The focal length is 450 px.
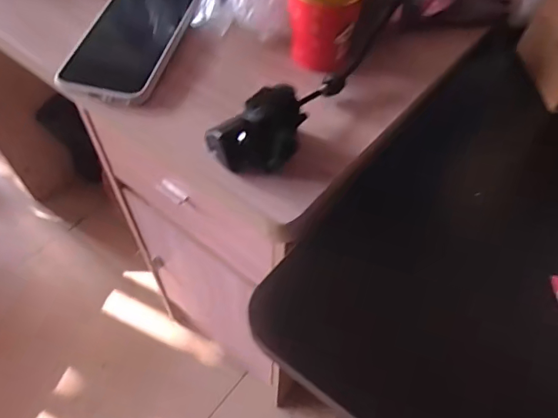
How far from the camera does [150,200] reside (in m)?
0.64

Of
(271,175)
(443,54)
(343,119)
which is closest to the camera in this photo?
(271,175)

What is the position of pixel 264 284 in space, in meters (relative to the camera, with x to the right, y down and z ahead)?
(-0.009, 0.052, 0.308)

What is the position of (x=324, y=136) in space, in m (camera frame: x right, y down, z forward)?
(0.038, -0.059, 0.376)

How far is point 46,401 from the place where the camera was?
37.96 inches

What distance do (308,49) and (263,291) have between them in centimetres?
22.4

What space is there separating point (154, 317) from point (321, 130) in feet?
2.79

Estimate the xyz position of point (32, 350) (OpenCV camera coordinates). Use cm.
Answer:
(-52.0, 30.1, 98.9)

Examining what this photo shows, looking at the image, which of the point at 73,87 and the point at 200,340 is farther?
the point at 200,340

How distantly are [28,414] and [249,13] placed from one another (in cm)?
94.2

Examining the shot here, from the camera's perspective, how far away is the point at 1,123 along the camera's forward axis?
1.14 m

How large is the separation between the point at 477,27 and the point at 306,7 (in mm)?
218

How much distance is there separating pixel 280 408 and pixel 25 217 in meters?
0.84

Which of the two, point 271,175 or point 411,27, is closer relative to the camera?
point 271,175

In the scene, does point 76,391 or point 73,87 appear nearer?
point 73,87

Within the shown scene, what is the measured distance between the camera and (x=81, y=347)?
102.3cm

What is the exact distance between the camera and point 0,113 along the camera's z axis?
1120 millimetres

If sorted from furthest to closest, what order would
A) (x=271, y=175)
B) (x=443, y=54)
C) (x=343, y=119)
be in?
(x=443, y=54)
(x=343, y=119)
(x=271, y=175)

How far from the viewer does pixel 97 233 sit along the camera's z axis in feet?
3.92

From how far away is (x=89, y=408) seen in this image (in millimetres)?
971

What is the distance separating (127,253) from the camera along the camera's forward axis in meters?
1.16

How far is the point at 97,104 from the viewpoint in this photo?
1.309 feet

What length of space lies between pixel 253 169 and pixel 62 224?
108.0cm
